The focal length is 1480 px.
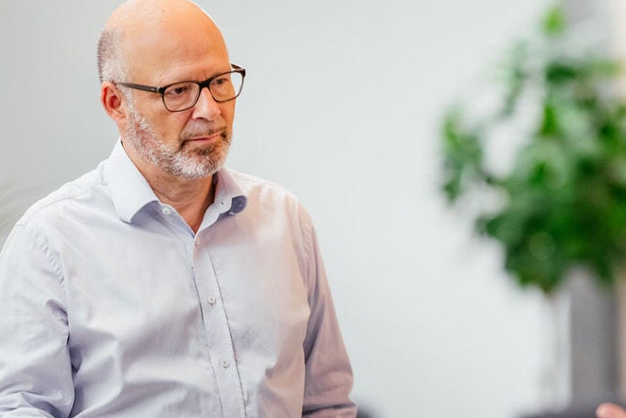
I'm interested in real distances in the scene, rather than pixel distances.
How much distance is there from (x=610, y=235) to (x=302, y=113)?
140cm

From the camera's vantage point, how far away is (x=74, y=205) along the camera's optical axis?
8.12 feet

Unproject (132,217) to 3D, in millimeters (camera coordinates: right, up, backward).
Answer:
(-297, -14, -2453)

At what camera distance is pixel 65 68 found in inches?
230

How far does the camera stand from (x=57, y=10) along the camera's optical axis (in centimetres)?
587

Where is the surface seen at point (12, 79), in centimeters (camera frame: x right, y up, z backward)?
(-116, 50, -582)

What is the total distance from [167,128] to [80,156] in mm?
3449

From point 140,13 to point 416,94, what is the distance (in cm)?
387

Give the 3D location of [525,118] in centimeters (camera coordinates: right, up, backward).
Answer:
(85, 37, -591)

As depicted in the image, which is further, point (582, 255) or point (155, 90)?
point (582, 255)

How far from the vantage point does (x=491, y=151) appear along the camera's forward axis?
6410mm

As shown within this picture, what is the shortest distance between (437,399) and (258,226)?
3880 mm

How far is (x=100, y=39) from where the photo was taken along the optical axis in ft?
8.38

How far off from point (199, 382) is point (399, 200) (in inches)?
155

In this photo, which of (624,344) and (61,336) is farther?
(624,344)

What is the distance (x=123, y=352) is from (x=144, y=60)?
1.59ft

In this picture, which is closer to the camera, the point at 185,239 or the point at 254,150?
the point at 185,239

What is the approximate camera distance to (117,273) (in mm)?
2411

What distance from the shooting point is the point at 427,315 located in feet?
20.7

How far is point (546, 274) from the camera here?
5.54 meters

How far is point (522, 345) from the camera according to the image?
6.40 metres
